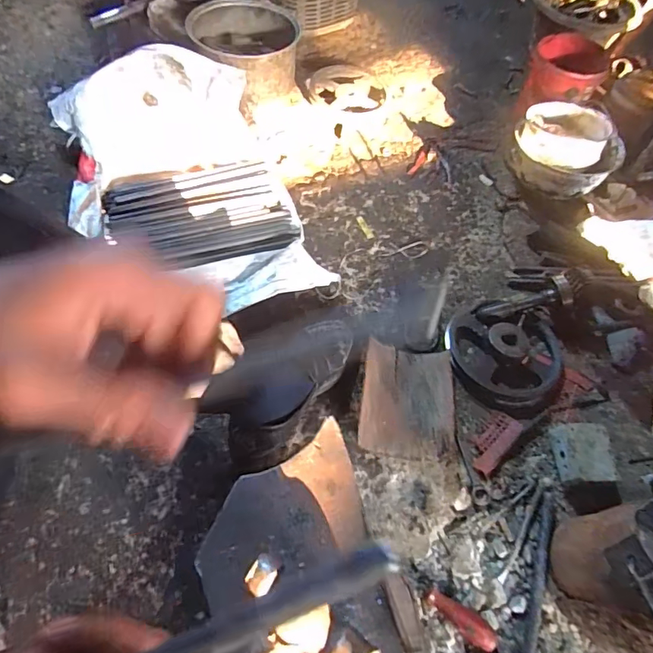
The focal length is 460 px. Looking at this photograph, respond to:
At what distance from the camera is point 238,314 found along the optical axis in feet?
2.60

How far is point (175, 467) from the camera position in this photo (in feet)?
2.15

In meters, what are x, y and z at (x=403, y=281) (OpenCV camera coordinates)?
(0.148, -0.087, 0.883)

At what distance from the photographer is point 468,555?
63.6 centimetres

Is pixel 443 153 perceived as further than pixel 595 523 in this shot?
Yes

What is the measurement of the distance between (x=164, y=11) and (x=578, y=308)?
1.15 m

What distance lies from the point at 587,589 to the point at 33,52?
1562 mm

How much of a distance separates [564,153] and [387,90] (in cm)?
45.0

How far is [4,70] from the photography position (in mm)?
1095

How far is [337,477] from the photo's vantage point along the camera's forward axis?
44.7 cm

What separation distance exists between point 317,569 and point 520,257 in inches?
29.19

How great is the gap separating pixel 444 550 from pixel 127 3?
54.43 inches

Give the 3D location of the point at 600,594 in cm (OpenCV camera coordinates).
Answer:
(32.4, 31.7, 54.3)

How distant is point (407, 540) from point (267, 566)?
321 millimetres

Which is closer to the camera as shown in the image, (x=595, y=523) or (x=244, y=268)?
(x=595, y=523)

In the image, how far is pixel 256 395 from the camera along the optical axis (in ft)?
2.16

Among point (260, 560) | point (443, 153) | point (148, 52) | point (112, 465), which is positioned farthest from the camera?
point (443, 153)

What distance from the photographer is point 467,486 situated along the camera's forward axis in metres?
0.68

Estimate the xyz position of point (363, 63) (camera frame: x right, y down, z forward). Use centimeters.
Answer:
(9.6, -68.9, 120.0)

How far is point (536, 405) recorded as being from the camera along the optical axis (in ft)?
2.45

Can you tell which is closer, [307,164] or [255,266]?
[255,266]

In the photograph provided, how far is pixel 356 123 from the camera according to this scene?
1.07m

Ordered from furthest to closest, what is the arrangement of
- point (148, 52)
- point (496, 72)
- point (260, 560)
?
point (496, 72) > point (148, 52) > point (260, 560)
